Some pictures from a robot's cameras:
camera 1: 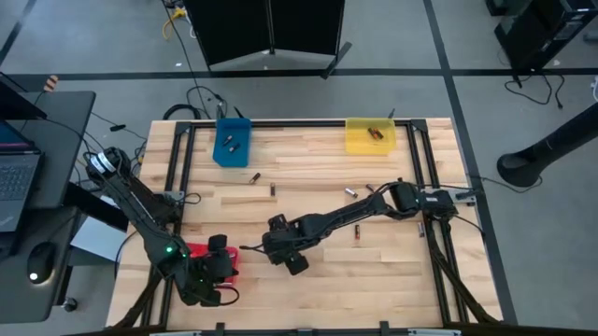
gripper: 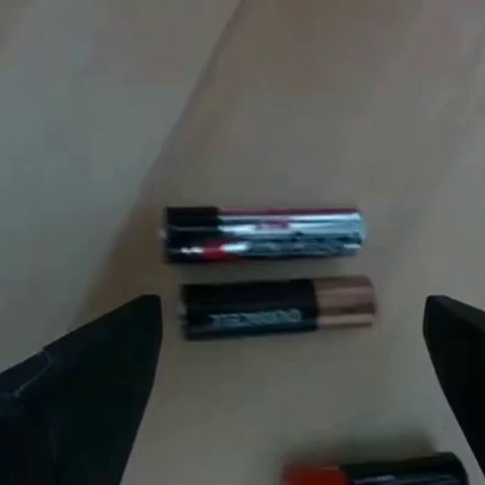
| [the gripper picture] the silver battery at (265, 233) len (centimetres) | 5.0 |
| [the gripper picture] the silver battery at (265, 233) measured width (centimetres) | 1.2 |
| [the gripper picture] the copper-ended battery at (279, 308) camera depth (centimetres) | 10.9 |
